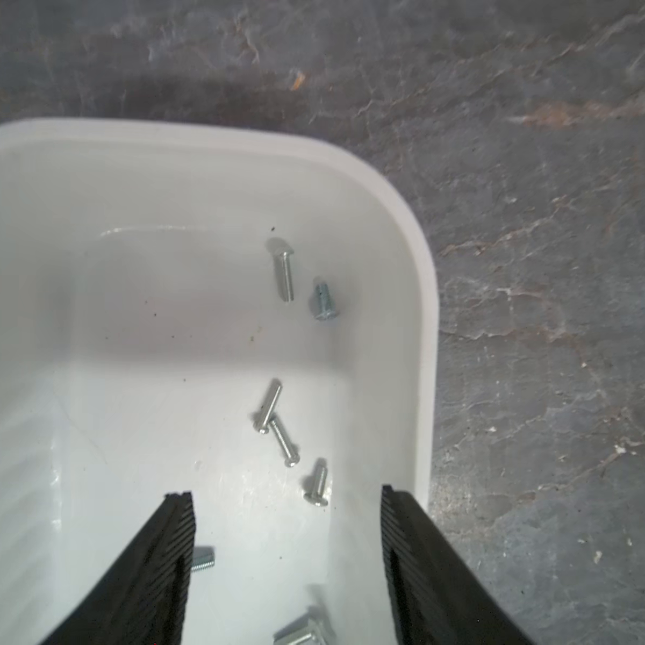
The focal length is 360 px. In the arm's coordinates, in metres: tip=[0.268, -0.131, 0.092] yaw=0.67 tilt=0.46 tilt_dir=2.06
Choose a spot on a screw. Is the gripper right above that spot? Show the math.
Screw: at (274, 422)
Spot straight below the gripper: (267, 425)
Offset right in the picture ≈ 0.003 m
Offset up in the picture ≈ 0.001 m
Picture right, in the arm's axes = (cos(yaw), sin(yaw)) = (cos(0.67), sin(0.67)) = (0.784, 0.621)
Picture up, in the arm's axes = (-sin(yaw), cos(yaw)) = (-0.621, 0.784)
Move = offset right * picture right + offset up * picture up = 0.003 * (0.784, 0.621) + 0.001 * (-0.621, 0.784) = (0.002, 0.003) m
Target = tip + move = (0.268, -0.131) + (0.002, 0.003) = (0.270, -0.128) m
Distance to move = sqrt(0.002^2 + 0.003^2) = 0.004 m
Lined up (within 0.02 m)? 0.004 < 0.02, so yes
